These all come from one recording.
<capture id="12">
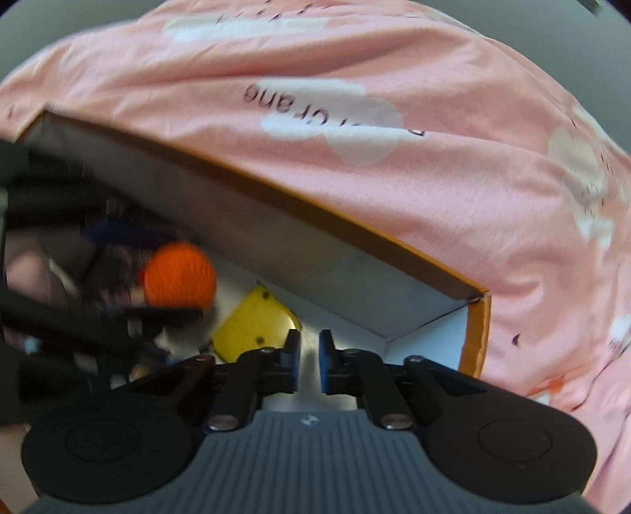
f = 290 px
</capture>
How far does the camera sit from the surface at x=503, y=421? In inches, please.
Approximately 2.0 inches.

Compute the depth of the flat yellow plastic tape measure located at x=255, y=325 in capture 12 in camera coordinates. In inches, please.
Somewhere near 7.3 inches.

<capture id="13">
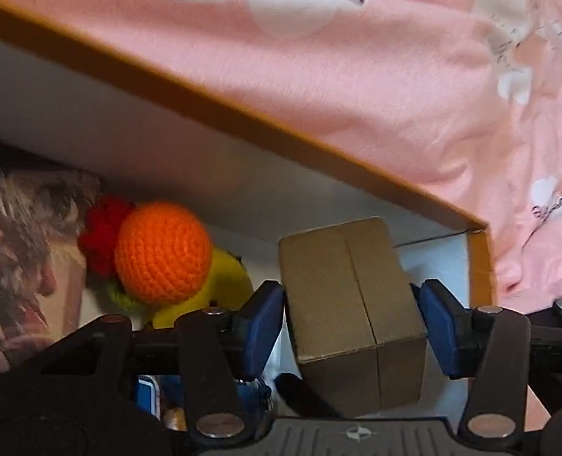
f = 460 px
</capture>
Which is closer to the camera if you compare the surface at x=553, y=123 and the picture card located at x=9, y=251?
It's the picture card located at x=9, y=251.

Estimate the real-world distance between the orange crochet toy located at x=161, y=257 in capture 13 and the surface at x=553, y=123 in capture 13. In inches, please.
Somewhere around 26.5 inches.

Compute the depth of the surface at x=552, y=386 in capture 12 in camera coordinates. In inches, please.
The depth is 7.6 inches.

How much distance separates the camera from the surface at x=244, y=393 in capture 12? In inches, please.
The depth is 2.7 inches.

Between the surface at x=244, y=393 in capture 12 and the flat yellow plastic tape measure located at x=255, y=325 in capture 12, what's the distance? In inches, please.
About 4.6 inches apart.

